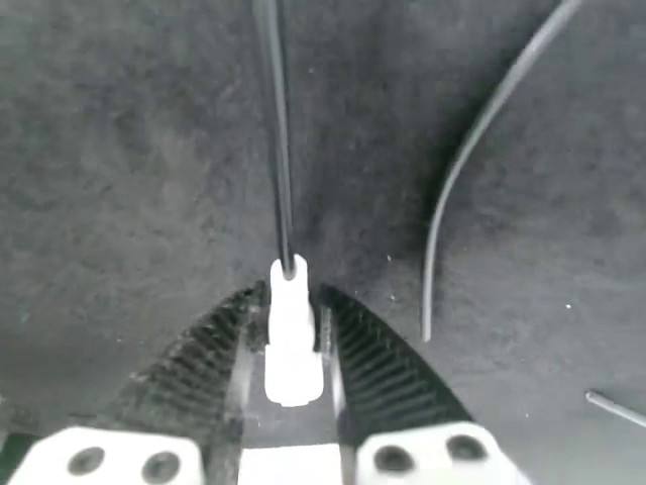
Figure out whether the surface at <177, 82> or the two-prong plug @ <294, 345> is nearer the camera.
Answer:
The surface at <177, 82>
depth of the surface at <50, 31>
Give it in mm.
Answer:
Approximately 80 mm
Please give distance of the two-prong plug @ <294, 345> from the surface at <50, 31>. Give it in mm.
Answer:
Approximately 86 mm
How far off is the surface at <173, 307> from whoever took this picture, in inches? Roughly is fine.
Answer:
Approximately 6 in
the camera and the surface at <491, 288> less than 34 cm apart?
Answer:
Yes
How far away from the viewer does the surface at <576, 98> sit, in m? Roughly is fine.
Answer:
Approximately 0.09 m
